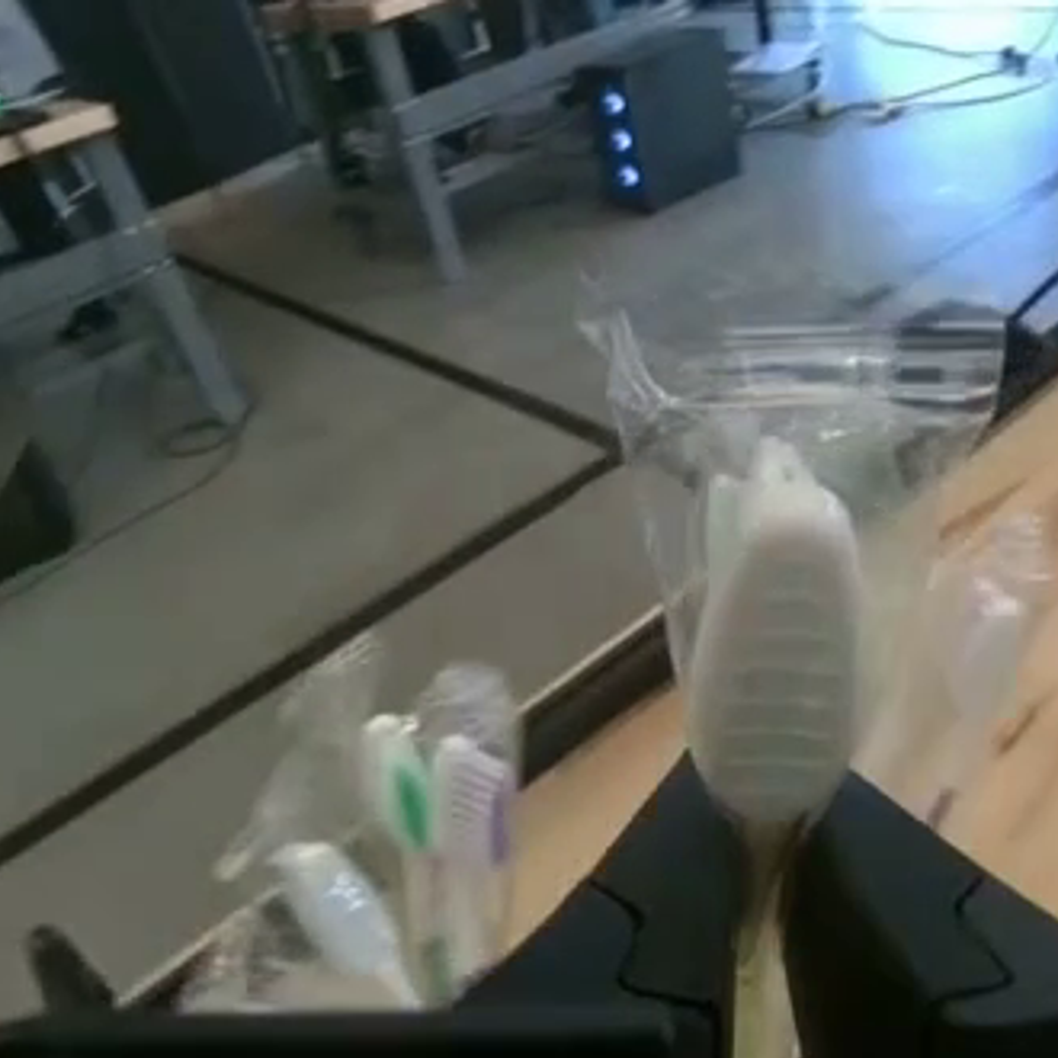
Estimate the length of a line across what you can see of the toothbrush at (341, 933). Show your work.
Actual span ≈ 1.5 cm
Endpoints: (318, 951), (379, 905)
Span in the image = √((379 − 318)² + (951 − 905)²) = 76 px
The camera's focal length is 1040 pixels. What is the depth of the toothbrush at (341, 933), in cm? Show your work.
Depth = focal length × actual span / span in the image = 1040 × 1.5 / 76 = 20.5 cm
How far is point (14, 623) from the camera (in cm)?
240.9
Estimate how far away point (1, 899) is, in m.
1.722
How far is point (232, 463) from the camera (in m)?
2.851
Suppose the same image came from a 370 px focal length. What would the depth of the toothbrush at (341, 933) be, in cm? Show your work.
Depth = focal length × actual span / span in the image = 370 × 1.5 / 76 = 7.3 cm
